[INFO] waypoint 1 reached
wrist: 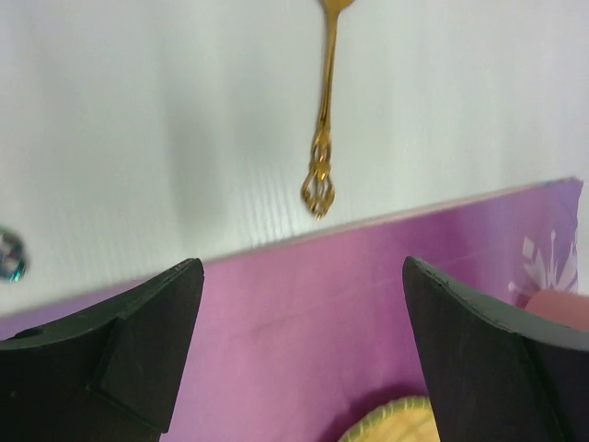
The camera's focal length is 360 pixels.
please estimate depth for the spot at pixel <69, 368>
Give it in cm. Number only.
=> 6.6
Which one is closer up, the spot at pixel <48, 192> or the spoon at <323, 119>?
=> spot at pixel <48, 192>
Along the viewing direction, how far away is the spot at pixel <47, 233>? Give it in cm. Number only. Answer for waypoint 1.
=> 18.7
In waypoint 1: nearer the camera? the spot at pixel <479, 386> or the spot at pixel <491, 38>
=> spot at pixel <479, 386>
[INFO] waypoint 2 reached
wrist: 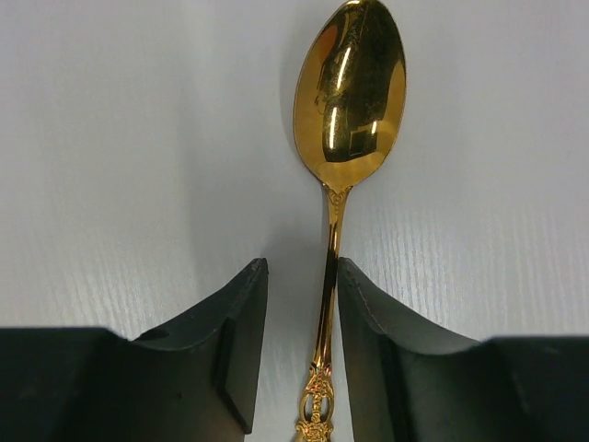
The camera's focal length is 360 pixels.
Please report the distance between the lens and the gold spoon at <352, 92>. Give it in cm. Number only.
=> 13.0
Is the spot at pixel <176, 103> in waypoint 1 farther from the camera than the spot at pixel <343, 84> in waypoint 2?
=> Yes.
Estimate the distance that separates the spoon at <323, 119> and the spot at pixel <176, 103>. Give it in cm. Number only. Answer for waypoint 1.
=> 9.6
